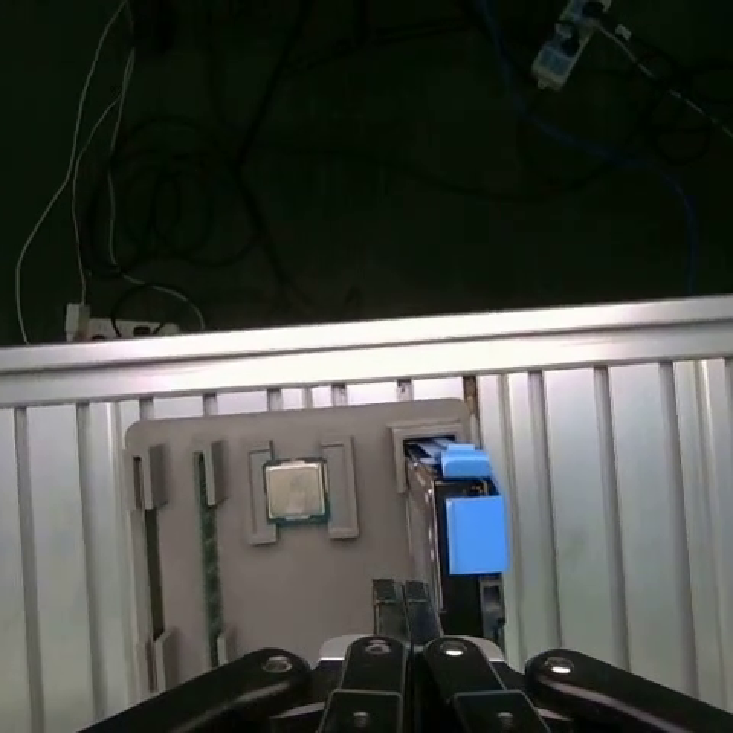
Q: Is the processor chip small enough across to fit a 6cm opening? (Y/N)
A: Y.
